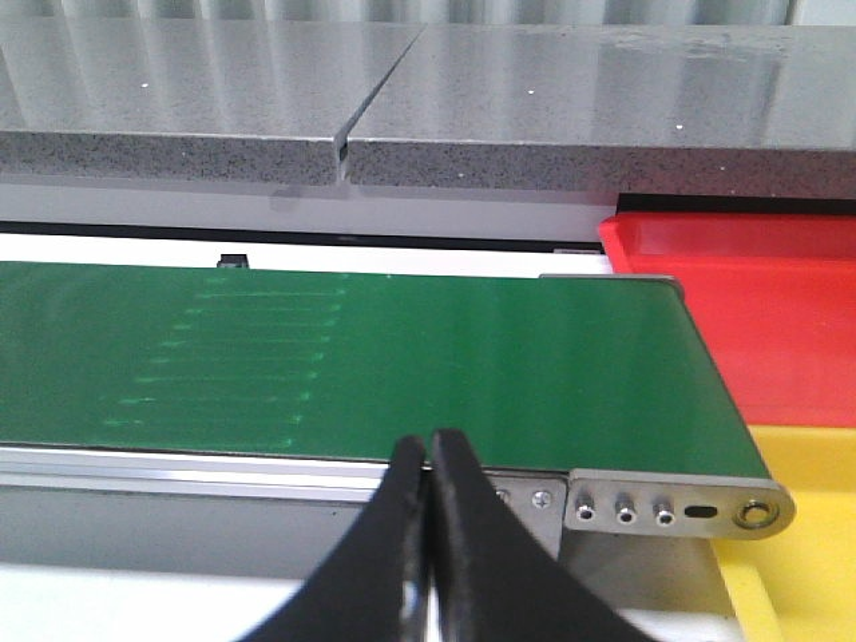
[request] what's the forward distance to the yellow tray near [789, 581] from the fingertips along the approach axis
1) 0.03 m 2) 0.02 m 3) 0.06 m 4) 0.13 m
[reply] 4
[request] how far is the yellow tray off the gripper centerline, left or right?
1) 0.15 m to the right 2) 0.15 m to the left
[reply] 1
[request] In the gripper's frame of reference, is the yellow tray up or down from the jaws' axis, and how much?
1) 0.14 m up 2) 0.14 m down
[reply] 2
